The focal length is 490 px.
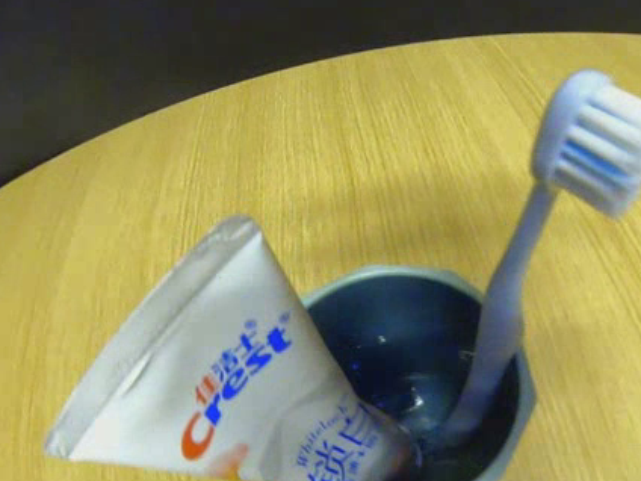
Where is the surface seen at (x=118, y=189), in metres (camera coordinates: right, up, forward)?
(-0.194, 0.066, 0.438)

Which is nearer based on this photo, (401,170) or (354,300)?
(354,300)

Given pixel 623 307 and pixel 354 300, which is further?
pixel 623 307

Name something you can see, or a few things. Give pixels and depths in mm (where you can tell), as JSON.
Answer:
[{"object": "cup", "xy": [416, 397], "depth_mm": 210}, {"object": "toothpaste", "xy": [213, 381]}, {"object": "toothbrush", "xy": [505, 298]}]

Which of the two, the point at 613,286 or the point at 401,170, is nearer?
the point at 613,286

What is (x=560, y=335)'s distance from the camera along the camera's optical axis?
220 millimetres

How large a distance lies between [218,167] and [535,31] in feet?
1.081

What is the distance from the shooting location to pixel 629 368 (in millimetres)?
197

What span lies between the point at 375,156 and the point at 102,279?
0.770ft

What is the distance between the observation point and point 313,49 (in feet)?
1.421

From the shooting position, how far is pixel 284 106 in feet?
1.466

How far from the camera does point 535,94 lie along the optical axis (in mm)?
368

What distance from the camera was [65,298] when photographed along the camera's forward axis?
0.361m

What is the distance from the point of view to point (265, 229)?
0.343 metres

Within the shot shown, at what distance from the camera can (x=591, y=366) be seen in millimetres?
203

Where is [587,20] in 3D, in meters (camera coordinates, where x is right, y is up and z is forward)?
(0.232, 0.274, 0.391)

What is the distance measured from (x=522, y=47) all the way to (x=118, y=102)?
0.394 m

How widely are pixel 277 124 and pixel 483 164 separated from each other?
0.192 m
